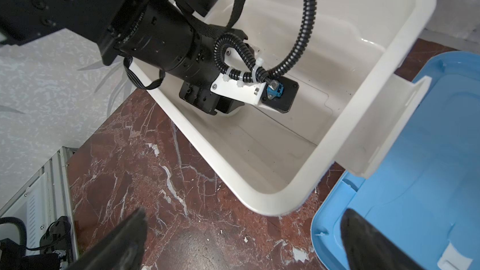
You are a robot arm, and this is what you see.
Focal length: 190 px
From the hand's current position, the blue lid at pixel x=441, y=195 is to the right.
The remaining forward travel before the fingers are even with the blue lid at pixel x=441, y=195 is ten centimetres.
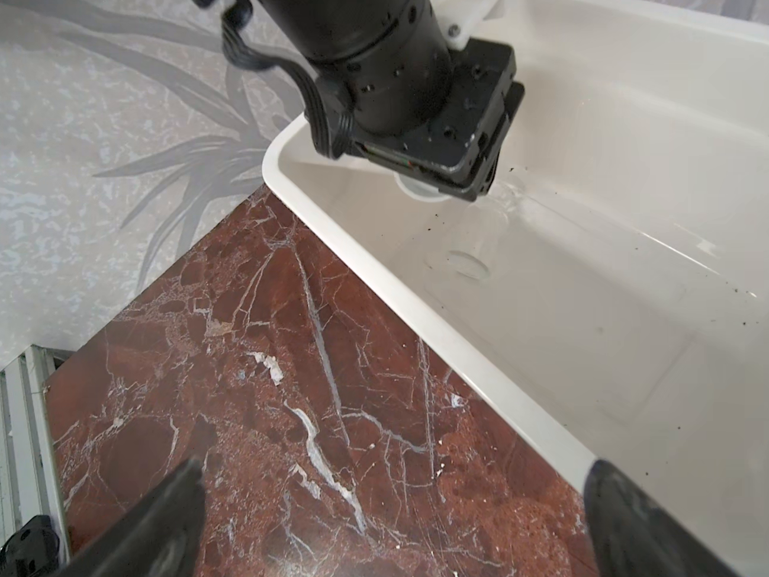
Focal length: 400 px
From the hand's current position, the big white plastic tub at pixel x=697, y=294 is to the right.
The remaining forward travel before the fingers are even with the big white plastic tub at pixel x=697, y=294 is twenty centimetres.
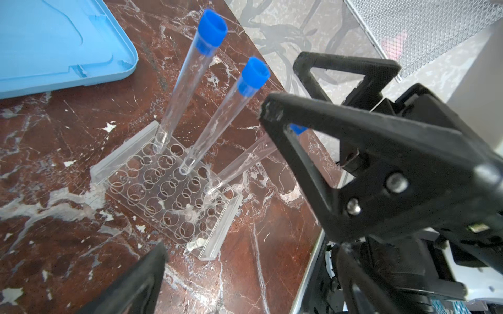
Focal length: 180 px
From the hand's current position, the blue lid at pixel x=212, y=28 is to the left.
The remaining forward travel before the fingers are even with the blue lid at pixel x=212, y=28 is six centimetres.
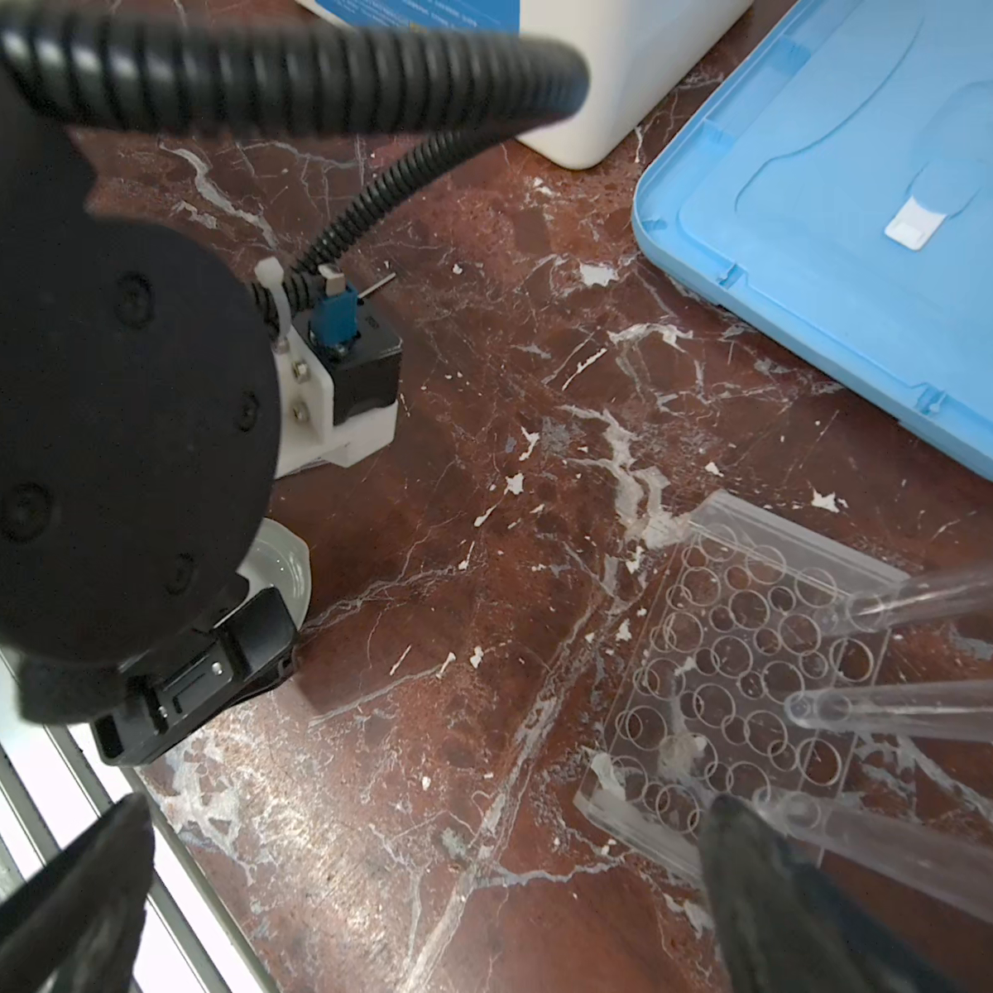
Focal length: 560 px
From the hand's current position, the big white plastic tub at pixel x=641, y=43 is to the right.
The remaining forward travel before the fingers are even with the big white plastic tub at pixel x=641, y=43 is twenty-seven centimetres.
